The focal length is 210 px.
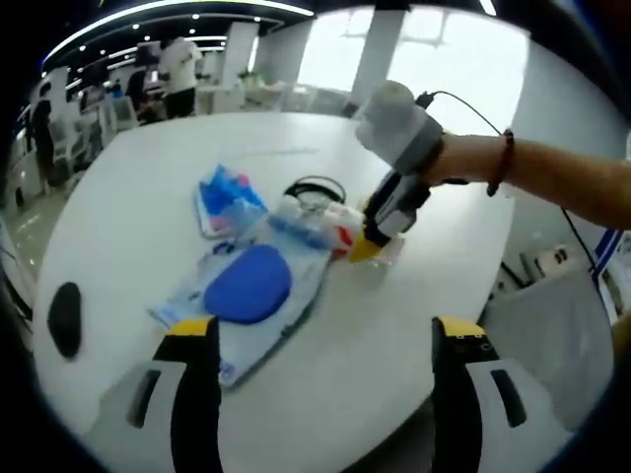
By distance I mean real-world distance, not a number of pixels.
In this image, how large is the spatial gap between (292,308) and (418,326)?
0.496 feet

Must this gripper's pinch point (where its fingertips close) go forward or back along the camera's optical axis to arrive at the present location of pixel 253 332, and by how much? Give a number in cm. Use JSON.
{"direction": "forward", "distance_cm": 4.3}

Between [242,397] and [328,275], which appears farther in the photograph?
[328,275]

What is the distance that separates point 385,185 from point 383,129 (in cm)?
10.8

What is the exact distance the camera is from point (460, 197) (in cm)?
62.1

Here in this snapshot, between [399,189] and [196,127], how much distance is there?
780 mm

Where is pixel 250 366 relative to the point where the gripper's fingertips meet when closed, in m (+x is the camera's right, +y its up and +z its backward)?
(-0.059, -0.063, -0.017)

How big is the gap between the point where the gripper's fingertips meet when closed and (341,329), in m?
0.093

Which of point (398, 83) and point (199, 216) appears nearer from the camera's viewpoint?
point (398, 83)

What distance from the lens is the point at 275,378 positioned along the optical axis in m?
0.146

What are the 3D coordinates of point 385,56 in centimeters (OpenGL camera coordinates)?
(84.7, 242.3, -205.8)

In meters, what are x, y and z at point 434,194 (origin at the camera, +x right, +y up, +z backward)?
(0.328, 0.109, -0.555)

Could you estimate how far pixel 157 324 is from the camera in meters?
0.128

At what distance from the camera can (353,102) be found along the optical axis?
225.6cm

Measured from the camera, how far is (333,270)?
0.259 m

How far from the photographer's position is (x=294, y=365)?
160mm

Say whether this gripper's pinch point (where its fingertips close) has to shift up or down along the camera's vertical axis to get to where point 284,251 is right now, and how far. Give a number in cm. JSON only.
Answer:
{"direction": "up", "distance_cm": 2.6}

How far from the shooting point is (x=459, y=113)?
1.673 m

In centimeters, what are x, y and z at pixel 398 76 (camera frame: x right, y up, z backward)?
(98.7, 204.5, -207.6)

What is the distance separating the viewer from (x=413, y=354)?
0.186m

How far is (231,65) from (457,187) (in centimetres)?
528.0

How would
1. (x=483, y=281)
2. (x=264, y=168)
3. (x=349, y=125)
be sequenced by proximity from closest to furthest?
1. (x=483, y=281)
2. (x=264, y=168)
3. (x=349, y=125)

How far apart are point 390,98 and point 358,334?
0.736 feet

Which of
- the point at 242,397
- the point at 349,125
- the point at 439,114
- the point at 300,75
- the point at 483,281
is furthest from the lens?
the point at 300,75

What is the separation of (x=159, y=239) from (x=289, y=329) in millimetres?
212

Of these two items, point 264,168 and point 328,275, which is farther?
point 264,168

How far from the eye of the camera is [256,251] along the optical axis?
0.239m
